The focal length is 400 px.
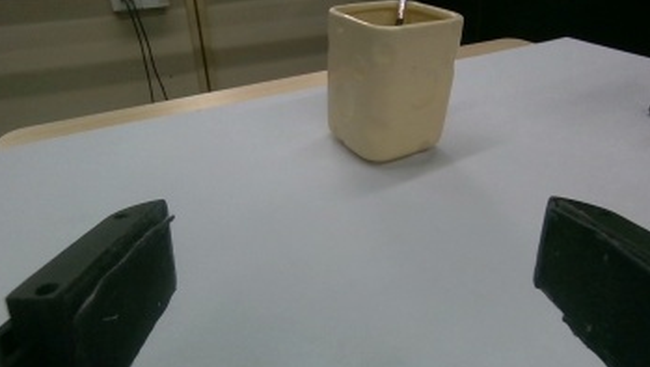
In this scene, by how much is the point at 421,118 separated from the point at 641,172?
182 mm

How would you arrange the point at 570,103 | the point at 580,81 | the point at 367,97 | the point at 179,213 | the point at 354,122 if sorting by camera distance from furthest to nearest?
the point at 580,81, the point at 570,103, the point at 354,122, the point at 367,97, the point at 179,213

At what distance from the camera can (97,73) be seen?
126.2cm

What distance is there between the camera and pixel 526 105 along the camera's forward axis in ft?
1.42

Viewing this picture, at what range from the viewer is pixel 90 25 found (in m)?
1.19

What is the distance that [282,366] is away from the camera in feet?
0.60

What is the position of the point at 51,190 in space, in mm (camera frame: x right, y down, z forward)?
(-206, 6, 296)

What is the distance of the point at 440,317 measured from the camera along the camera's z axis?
8.12 inches

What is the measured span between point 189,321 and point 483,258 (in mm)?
171

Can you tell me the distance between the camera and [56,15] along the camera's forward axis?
3.738ft

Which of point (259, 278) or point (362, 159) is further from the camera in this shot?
point (362, 159)

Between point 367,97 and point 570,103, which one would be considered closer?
point 367,97

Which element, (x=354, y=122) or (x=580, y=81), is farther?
(x=580, y=81)

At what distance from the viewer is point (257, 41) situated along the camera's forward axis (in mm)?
1516

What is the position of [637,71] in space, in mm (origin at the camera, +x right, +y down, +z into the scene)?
(400, -143, 524)

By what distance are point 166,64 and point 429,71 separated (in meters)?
1.28

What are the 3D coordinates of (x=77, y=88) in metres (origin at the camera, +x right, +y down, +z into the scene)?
(-0.782, -0.300, 1.248)

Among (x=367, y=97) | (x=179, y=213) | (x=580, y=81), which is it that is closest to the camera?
(x=179, y=213)

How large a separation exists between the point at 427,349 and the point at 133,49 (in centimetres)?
137.9

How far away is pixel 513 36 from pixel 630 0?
1.280ft

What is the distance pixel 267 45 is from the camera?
1542 mm

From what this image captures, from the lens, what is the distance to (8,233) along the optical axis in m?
0.26

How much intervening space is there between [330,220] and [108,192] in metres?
0.17
